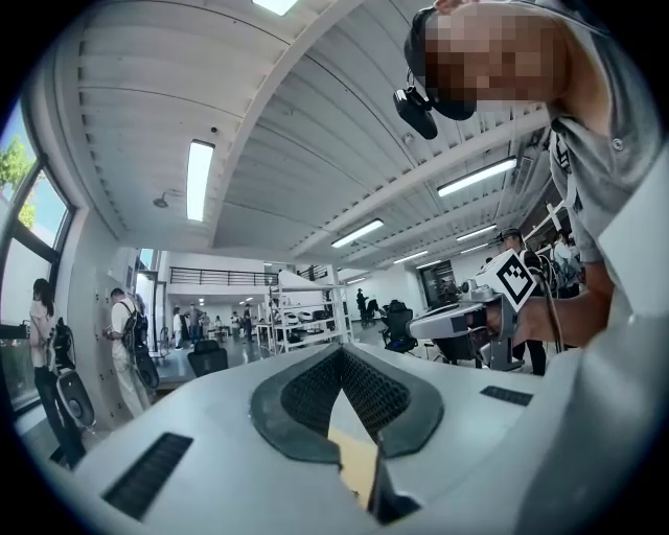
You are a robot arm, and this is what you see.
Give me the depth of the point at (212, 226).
202.5 cm

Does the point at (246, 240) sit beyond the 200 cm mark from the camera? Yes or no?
yes

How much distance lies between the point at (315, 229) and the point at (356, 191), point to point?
120.4 cm

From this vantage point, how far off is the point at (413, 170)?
185.5 cm

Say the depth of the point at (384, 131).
129.7 cm

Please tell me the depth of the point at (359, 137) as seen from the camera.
136.2 cm

